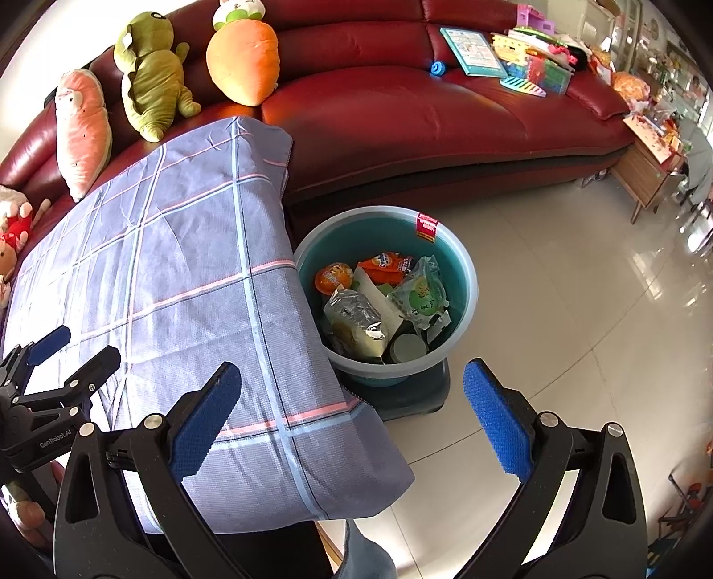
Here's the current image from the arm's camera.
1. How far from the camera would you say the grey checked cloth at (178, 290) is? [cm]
I'd say 26 cm.
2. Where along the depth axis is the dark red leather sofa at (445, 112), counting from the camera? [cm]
Estimated at 55 cm.
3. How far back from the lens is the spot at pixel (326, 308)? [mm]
Maybe 329 mm.
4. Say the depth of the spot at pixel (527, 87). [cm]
I'd estimate 67 cm.
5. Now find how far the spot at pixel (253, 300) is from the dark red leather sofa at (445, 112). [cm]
I get 62 cm.
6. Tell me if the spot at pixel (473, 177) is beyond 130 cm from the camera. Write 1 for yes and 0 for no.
0
